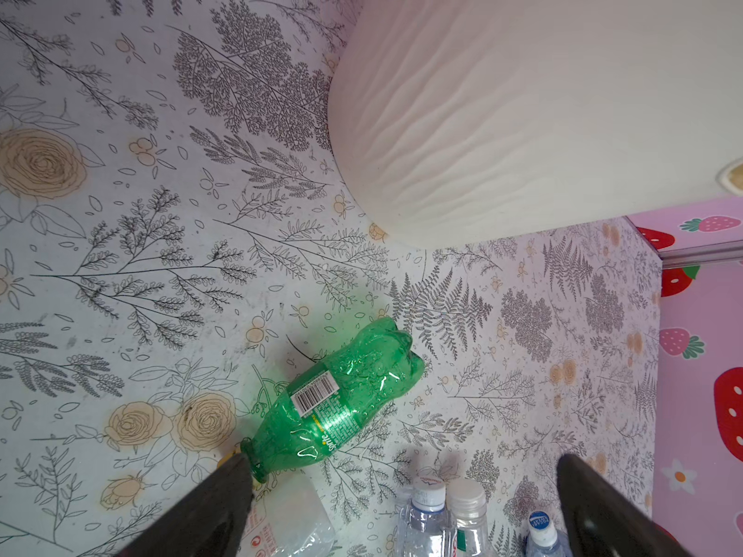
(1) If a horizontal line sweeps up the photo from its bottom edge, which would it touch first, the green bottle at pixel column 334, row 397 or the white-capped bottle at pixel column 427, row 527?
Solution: The white-capped bottle
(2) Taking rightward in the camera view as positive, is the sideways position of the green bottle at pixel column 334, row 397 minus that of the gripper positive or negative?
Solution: Negative
